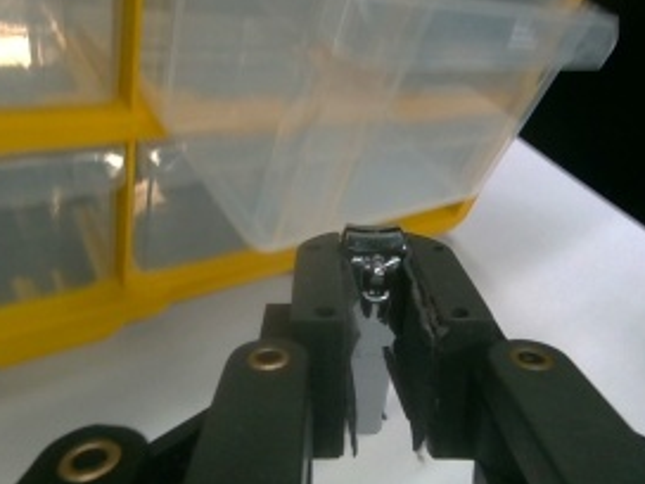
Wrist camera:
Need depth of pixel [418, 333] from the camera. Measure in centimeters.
8.3 centimeters
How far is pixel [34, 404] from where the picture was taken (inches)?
8.6 inches
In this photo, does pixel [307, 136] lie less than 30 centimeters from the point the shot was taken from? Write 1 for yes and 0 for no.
1
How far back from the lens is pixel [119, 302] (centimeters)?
24.4 centimeters
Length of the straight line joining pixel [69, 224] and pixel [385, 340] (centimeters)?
17.4 centimeters
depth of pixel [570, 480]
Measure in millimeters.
51 millimeters
